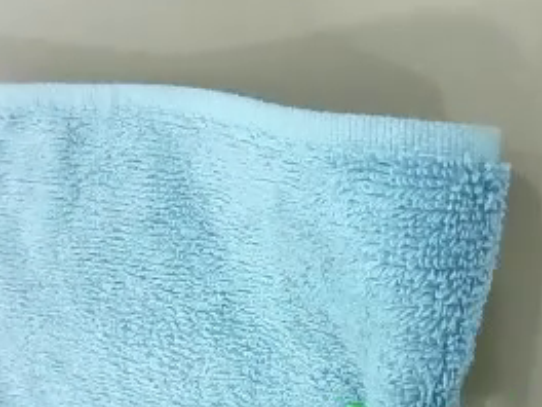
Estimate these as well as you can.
The estimated depth of the spot at (115, 140) from the camera is 17.1 cm.
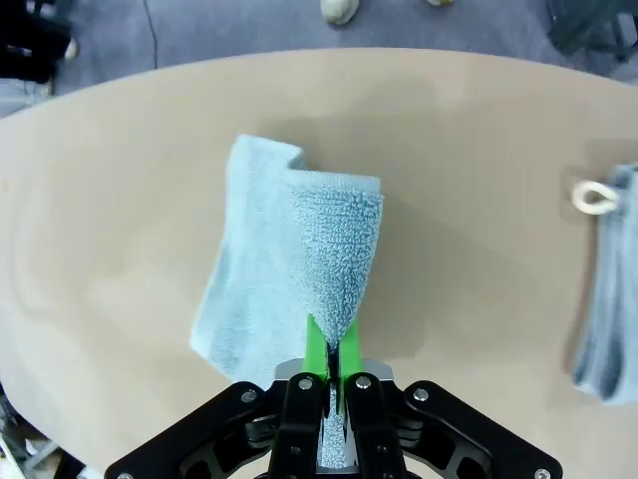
The estimated depth of the spot at (364, 252) from the camera is 12.9 cm.
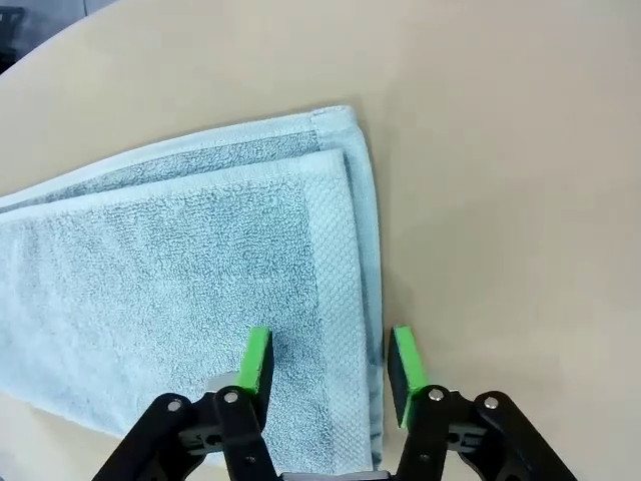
The estimated depth of the spot at (441, 313) from the camera is 14.6 cm.
